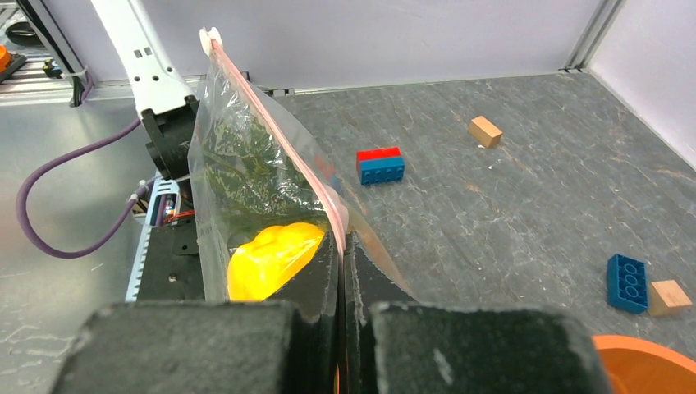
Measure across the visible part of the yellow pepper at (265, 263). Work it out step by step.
Actual size: about 5.5 cm
Endpoints: (228, 290), (316, 227)
Apparent size = sqrt((316 - 228)^2 + (290 - 227)^2) = 108 px
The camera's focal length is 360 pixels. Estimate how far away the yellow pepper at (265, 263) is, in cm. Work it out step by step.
Depth = focal length * actual size / apparent size = 360 * 5.5 / 108 = 18.3 cm
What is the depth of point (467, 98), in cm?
66.4
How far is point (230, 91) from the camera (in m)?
0.189
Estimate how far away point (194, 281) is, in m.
0.418
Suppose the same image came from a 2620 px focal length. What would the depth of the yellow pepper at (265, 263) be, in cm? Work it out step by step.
Depth = focal length * actual size / apparent size = 2620 * 5.5 / 108 = 133.4 cm
